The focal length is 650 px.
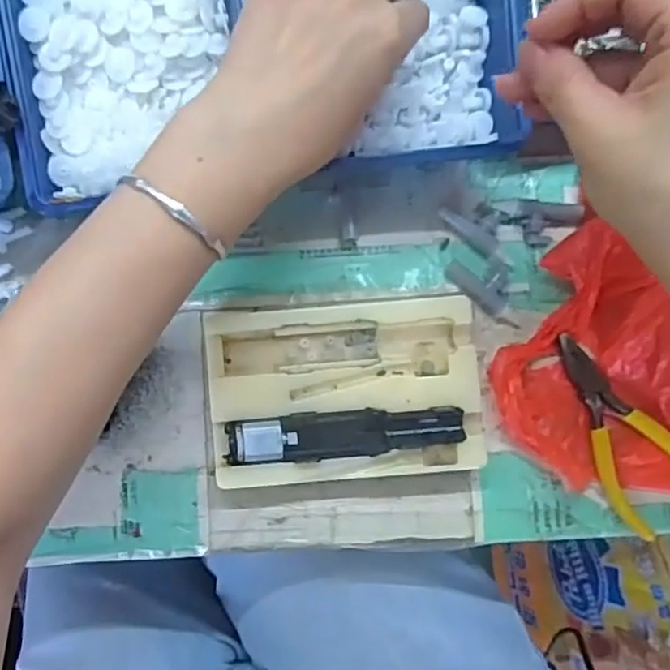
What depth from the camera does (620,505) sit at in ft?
1.179

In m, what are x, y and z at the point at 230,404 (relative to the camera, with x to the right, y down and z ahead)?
(-0.055, 0.036, 0.328)

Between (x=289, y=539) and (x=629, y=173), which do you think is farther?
(x=289, y=539)

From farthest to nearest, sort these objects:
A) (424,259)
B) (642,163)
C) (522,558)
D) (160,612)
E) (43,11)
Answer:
(522,558) → (160,612) → (424,259) → (43,11) → (642,163)

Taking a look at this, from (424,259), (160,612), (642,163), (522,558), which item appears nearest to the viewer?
(642,163)

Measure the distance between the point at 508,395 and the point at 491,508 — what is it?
0.062m

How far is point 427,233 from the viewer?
0.372m

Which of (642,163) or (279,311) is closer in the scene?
(642,163)

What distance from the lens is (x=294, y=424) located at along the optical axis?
0.329 metres

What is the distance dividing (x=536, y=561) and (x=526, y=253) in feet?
2.308

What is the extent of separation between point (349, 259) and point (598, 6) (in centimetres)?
15.7

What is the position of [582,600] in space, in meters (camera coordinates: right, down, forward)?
(0.296, 0.325, 0.814)

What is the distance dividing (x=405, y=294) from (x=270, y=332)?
79mm

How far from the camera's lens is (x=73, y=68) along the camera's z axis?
313 millimetres

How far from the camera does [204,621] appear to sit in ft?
1.418

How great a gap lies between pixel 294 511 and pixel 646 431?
192mm

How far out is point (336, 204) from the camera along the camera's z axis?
364mm

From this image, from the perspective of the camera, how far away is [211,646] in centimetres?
43.0

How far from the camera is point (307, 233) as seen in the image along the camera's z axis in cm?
36.4

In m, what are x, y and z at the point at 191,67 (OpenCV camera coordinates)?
(-0.074, -0.134, 0.328)

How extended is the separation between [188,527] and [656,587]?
1.743 feet

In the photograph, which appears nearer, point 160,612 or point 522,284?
point 522,284

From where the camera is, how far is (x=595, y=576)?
779mm
